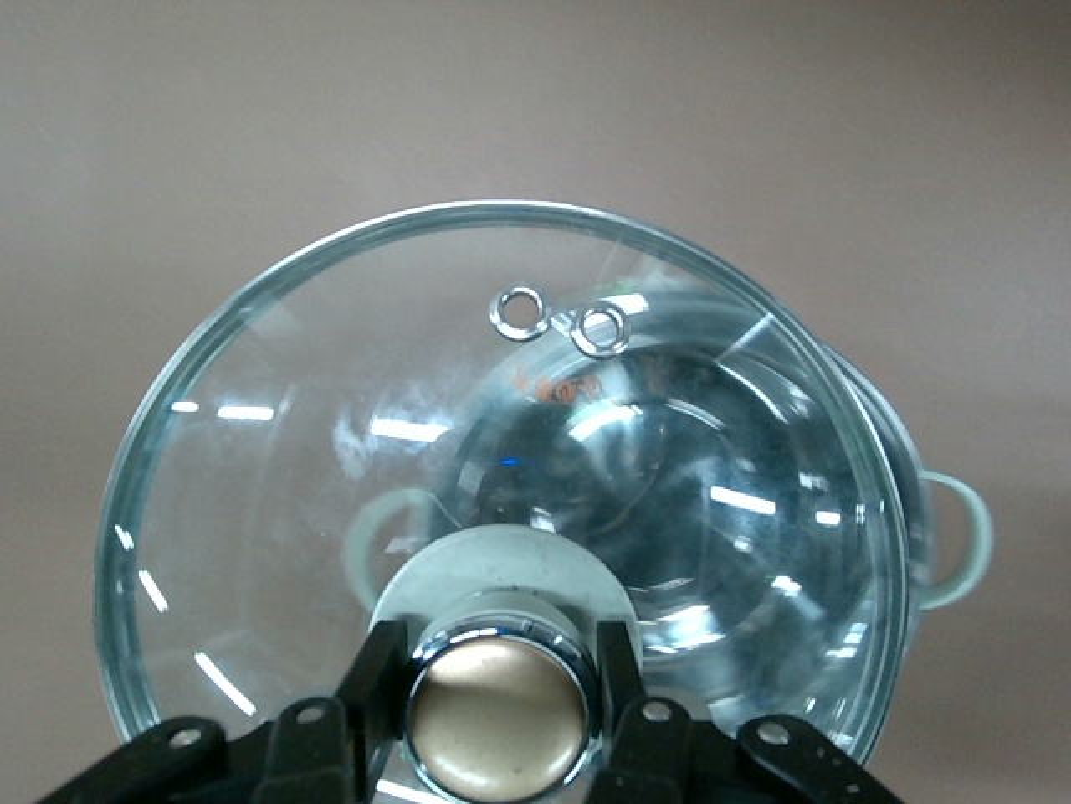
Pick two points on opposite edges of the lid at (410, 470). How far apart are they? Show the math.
Physical size ≈ 22.8 cm
Endpoints: (117, 461), (894, 486)
Size in the image = √((894 − 117)² + (486 − 461)²) = 777 px
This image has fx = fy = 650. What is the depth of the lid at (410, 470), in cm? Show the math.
Distance = focal length × physical size ÷ size in the image = 650 × 22.8 ÷ 777 = 19.1 cm
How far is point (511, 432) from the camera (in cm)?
21.6
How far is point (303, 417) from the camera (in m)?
0.208
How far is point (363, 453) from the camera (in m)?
0.215
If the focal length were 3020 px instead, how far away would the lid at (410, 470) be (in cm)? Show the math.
Distance = focal length × physical size ÷ size in the image = 3020 × 22.8 ÷ 777 = 88.6 cm
